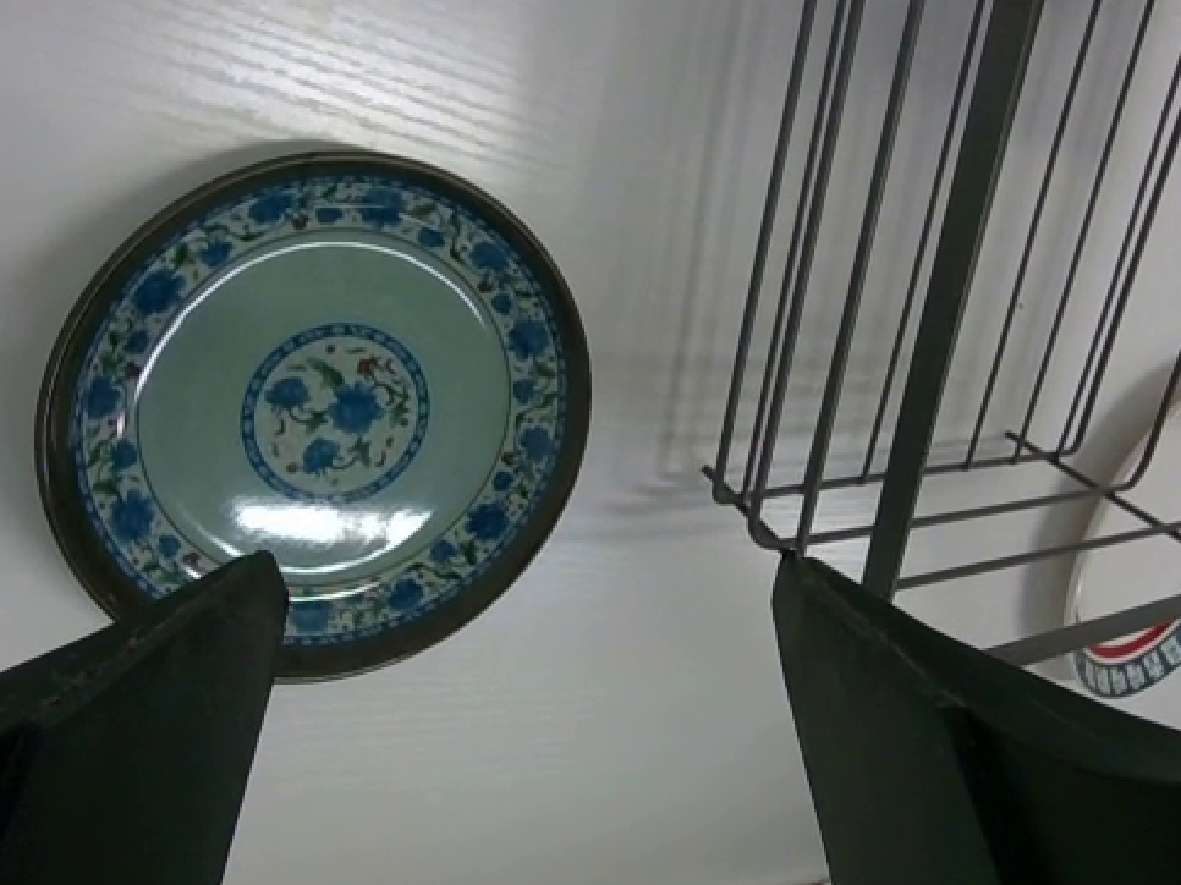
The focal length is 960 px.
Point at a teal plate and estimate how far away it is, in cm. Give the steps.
Location: (326, 367)
Endpoints: (71, 318), (565, 497)
Size in pixels = √((565 − 71)² + (497 − 318)²) = 525 px
True size ≈ 14.9 cm
Depth = focal length × true size / size in pixels = 960 × 14.9 / 525 = 27.2 cm
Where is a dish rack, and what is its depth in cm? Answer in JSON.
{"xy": [993, 172], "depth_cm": 21.2}
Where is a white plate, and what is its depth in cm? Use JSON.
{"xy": [1135, 573], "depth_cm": 54.2}
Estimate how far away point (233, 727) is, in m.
0.129
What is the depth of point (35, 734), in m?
0.082
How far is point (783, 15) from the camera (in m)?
0.297
